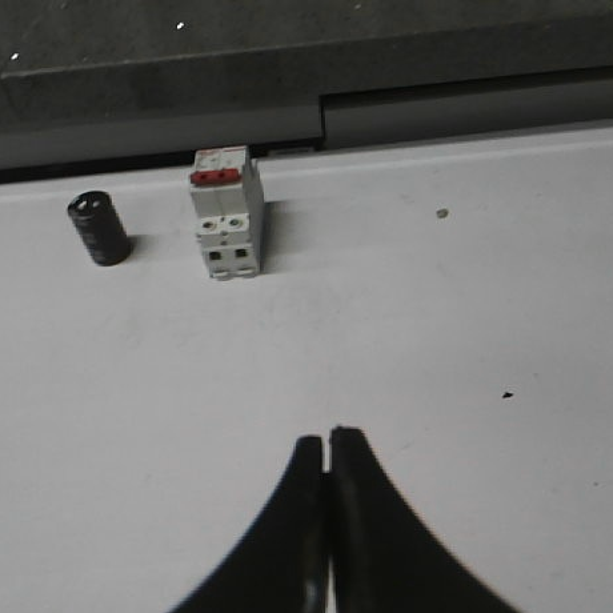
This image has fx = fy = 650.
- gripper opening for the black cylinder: 0.03 meters
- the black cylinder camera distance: 0.45 meters
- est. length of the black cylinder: 0.05 meters
